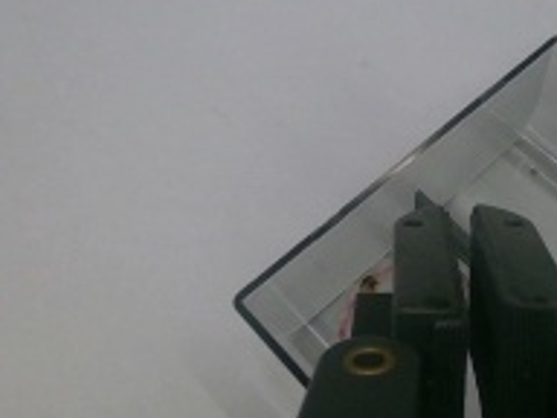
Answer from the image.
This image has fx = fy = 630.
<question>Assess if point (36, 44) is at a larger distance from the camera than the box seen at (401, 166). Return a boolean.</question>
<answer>True</answer>
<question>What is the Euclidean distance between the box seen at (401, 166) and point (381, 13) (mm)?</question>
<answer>Somewhere around 112 mm.</answer>
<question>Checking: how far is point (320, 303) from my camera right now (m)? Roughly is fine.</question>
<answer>Roughly 0.19 m from the viewpoint.</answer>
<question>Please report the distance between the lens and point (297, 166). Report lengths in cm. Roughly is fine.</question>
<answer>22 cm or so.</answer>
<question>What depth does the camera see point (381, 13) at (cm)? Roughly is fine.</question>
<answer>25 cm from the camera.</answer>
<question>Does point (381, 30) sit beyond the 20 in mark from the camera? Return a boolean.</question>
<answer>False</answer>
